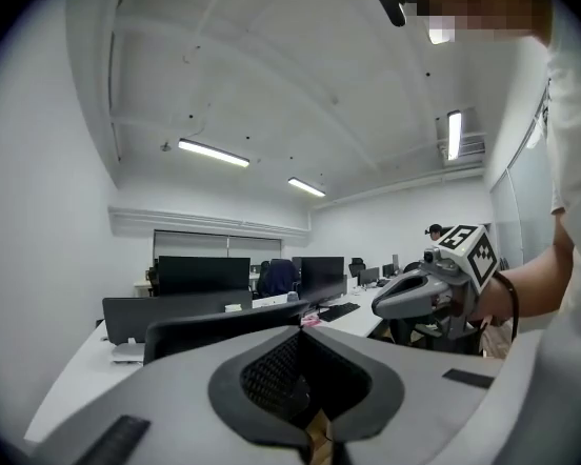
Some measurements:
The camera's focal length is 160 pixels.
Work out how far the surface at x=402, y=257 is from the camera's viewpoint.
About 3482 mm

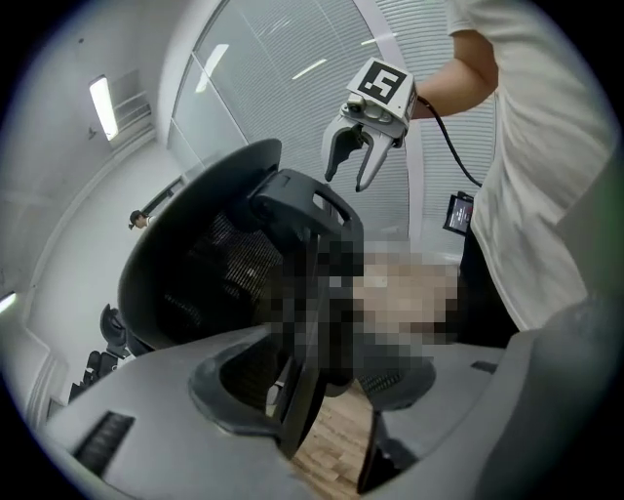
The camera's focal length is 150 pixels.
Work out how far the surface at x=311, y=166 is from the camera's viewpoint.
About 1108 mm

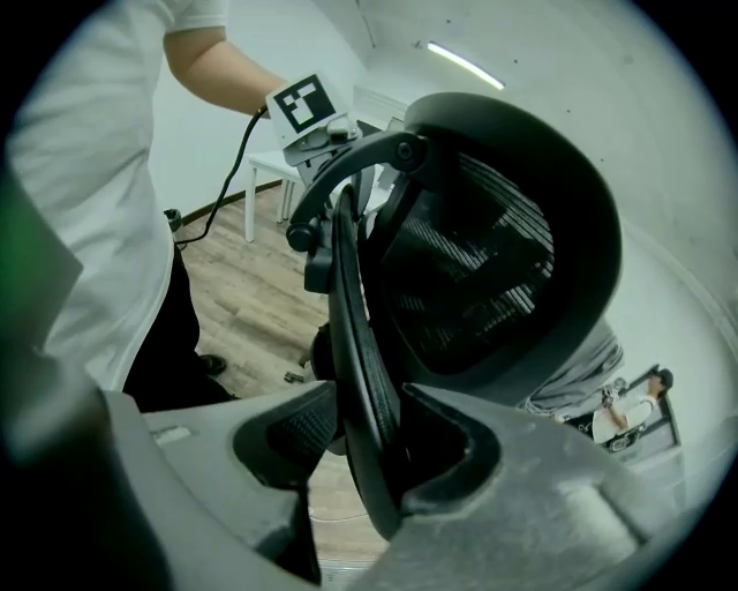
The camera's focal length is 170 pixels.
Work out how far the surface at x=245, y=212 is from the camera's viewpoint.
About 1714 mm

